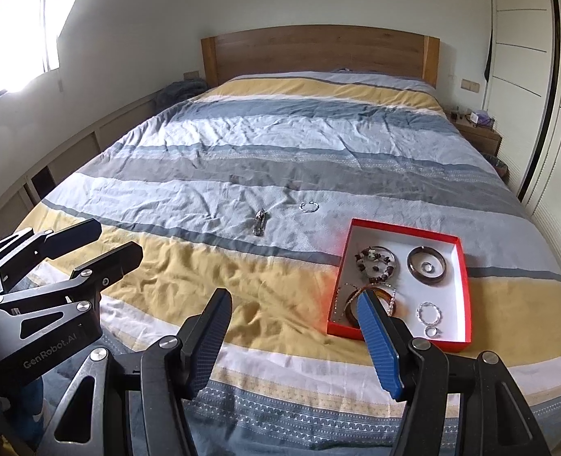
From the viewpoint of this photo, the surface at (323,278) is 38 centimetres away.
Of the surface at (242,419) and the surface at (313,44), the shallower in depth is the surface at (242,419).
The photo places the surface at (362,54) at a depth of 144 centimetres.
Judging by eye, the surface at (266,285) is 39 centimetres from the camera.
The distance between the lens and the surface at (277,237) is 47 centimetres.
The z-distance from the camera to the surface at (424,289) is 35 centimetres.
